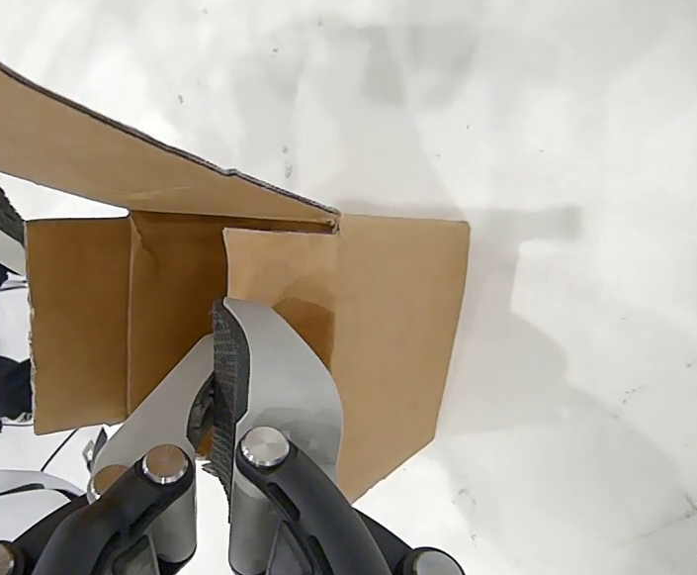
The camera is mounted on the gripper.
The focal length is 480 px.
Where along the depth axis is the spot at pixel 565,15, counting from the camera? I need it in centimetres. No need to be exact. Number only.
16
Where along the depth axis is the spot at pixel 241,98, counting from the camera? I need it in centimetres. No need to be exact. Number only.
23
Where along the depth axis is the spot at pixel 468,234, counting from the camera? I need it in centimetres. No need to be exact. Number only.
18
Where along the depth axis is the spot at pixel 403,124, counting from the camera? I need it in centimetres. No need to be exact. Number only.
19
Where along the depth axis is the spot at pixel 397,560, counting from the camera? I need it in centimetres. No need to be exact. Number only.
8
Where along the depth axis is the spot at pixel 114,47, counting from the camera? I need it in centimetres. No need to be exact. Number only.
28
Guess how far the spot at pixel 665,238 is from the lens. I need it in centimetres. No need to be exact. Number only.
15
